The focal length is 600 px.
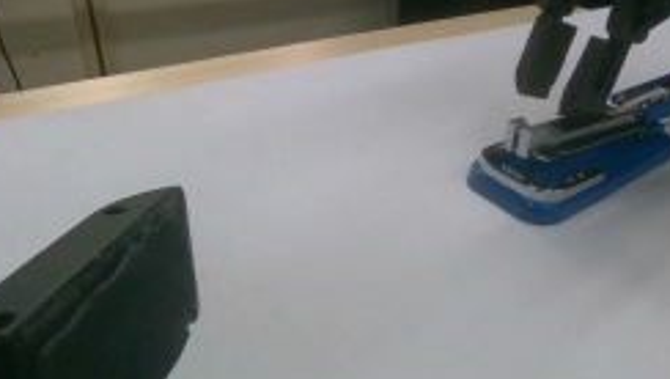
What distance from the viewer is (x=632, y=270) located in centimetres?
24.8

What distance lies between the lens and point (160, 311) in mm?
86

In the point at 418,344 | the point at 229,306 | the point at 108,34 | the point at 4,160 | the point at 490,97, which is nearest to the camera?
the point at 418,344

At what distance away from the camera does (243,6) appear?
150.3 cm

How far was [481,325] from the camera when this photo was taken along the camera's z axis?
22.4 centimetres

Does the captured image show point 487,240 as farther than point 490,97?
No

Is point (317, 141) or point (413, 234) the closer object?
point (413, 234)

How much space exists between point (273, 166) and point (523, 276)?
0.481 feet

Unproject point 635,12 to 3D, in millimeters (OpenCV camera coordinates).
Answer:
(129, -76, 239)

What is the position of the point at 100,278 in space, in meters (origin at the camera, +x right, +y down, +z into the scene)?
(-0.027, 0.010, 0.074)

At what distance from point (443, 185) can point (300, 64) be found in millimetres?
189

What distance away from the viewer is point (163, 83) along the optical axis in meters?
0.460

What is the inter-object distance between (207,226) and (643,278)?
0.195 metres

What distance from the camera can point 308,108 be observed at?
15.26 inches

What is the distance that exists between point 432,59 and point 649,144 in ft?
0.650

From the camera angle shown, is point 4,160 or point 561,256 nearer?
point 561,256

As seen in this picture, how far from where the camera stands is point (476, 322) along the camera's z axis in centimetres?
22.5

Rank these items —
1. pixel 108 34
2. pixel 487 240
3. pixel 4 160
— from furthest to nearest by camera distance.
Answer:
pixel 108 34
pixel 4 160
pixel 487 240

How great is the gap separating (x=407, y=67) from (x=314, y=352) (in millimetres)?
291

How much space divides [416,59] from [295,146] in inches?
6.83

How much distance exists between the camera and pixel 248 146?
1.131ft

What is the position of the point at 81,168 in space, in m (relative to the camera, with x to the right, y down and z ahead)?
(-0.128, -0.011, 0.323)

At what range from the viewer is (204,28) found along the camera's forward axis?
1482 millimetres
